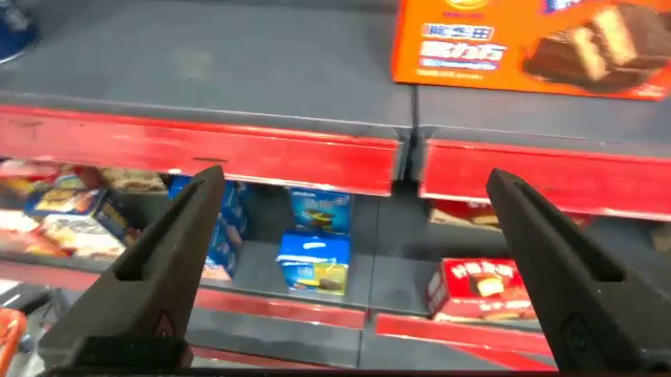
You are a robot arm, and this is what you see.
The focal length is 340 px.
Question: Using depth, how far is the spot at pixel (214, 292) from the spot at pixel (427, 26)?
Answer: Roughly 0.497 m.

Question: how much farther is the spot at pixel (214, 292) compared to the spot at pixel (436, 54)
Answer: By about 0.328 m.

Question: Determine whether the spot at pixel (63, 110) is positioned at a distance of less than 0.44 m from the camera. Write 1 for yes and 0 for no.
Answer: 1

